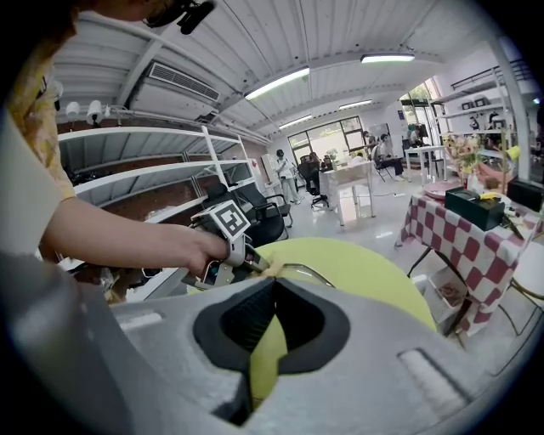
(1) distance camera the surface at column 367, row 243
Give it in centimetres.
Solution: approx. 123.6 centimetres
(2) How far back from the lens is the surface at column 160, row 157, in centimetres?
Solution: approx. 141.2 centimetres
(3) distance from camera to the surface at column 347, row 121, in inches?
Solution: approx. 167.2 inches
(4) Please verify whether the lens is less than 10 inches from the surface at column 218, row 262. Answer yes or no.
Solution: yes
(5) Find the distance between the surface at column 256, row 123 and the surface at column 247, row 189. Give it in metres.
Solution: approx. 3.285 metres
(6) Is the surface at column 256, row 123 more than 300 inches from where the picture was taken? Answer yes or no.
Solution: no
